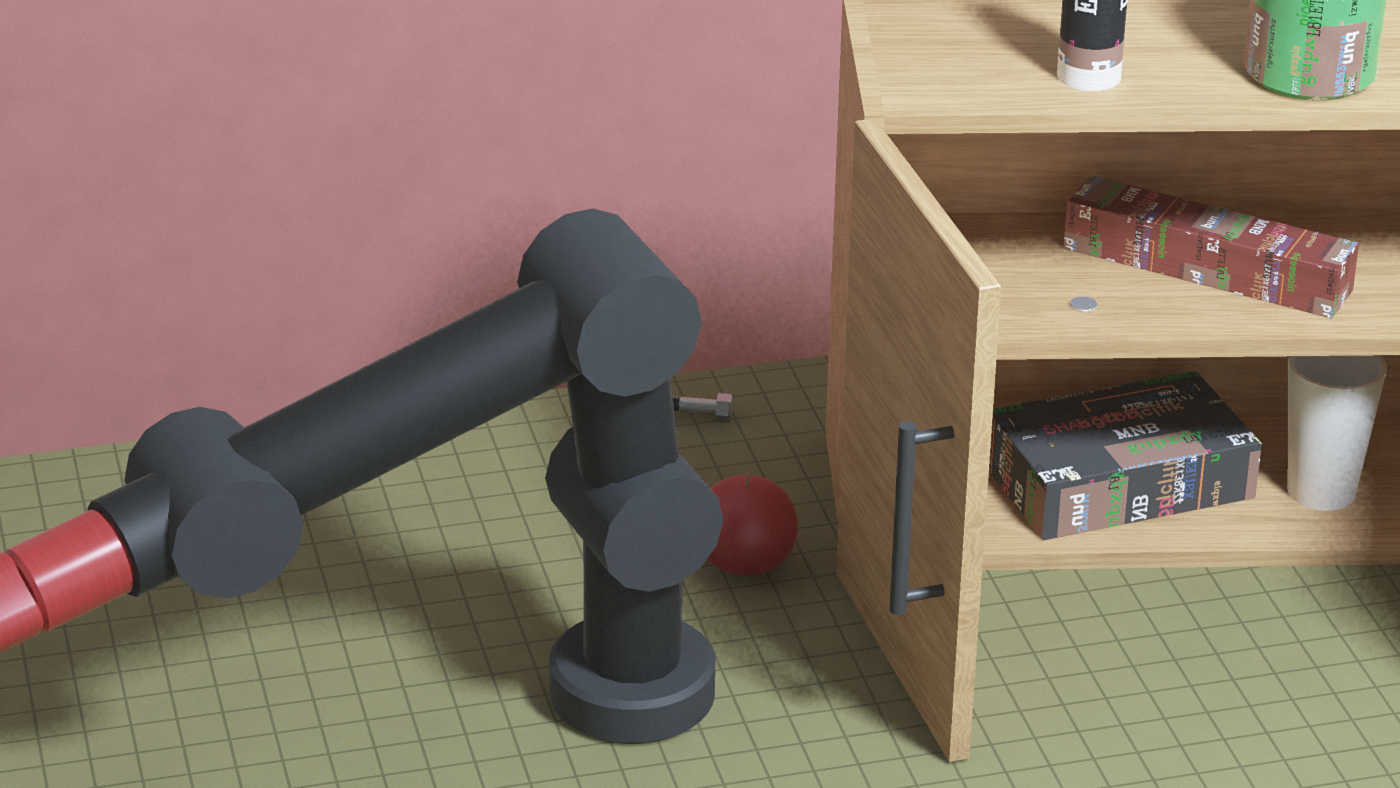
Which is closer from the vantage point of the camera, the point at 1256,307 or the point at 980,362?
the point at 980,362

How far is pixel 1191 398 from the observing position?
8.818 ft

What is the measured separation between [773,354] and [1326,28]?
0.954 m

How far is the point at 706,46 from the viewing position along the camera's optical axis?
3091 millimetres

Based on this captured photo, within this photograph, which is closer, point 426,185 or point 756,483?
point 756,483

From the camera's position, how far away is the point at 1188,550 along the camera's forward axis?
2608mm

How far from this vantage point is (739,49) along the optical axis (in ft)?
10.172

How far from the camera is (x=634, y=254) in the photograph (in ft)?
7.448

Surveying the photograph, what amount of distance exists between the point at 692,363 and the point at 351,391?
1.004 metres

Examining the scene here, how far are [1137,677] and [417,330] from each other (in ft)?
2.913

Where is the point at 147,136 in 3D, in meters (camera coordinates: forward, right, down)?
(3.003, -0.448, -0.209)

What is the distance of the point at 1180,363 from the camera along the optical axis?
2736mm

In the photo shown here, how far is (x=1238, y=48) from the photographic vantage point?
8.206 feet

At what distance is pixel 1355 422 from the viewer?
8.554 feet

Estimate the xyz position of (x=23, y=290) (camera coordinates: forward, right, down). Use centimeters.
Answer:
(304.8, -55.7, -8.5)

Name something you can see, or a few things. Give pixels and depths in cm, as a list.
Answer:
- box (1122, 455): 262.2 cm
- coin (1083, 304): 254.8 cm

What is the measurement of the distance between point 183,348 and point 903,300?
36.98 inches

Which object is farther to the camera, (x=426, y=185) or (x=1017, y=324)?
(x=426, y=185)
